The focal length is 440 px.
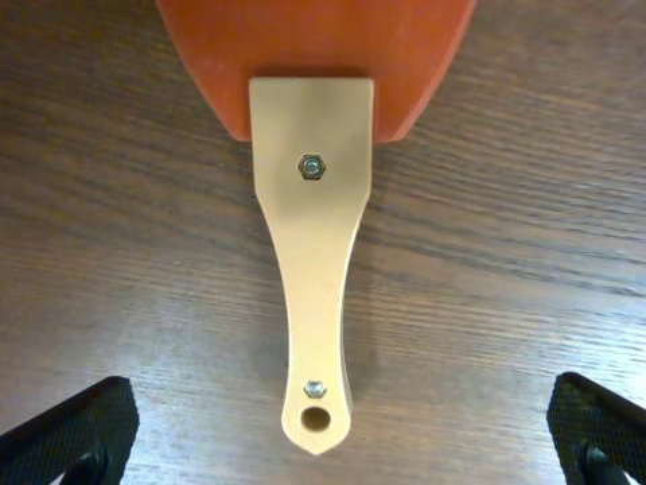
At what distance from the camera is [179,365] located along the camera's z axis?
0.172 meters

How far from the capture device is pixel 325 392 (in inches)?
5.91

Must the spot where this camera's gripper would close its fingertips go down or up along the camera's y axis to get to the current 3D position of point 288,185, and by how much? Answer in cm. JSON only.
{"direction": "up", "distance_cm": 5.0}

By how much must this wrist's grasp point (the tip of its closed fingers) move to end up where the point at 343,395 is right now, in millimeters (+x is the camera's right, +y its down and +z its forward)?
(3, 19, 55)

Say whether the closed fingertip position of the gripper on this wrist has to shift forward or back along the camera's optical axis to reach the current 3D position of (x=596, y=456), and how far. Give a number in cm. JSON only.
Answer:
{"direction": "back", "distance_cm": 1.7}

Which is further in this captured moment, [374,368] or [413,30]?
[374,368]

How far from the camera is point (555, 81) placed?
4.98 inches

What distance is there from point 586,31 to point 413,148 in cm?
5.9

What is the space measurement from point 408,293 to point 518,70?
7.9 cm

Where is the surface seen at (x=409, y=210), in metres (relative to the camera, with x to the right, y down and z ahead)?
(0.029, -0.010, 0.144)

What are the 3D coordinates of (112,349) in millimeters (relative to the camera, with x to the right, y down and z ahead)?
(-81, 41, 172)

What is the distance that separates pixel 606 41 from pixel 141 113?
0.467ft

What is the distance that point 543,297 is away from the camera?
14.9 cm

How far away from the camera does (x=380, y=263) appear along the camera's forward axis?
150 millimetres

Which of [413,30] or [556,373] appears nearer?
[413,30]

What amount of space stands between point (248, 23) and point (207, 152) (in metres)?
0.043

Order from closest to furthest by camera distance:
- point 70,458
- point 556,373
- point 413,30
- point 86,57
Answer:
point 70,458
point 413,30
point 86,57
point 556,373

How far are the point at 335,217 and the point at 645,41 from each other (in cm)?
10.3

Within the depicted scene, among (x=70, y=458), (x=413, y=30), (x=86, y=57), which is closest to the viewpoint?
(x=70, y=458)

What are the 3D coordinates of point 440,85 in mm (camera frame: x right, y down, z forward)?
(36, -47, 130)

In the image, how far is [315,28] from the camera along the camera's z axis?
0.384 feet

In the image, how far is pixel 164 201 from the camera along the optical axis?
0.151 meters

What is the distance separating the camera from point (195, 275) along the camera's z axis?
0.159m

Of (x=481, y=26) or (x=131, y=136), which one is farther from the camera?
(x=131, y=136)

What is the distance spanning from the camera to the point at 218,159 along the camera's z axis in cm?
14.4

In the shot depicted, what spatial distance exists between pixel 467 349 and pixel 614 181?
0.247ft

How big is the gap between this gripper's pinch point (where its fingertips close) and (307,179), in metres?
0.061
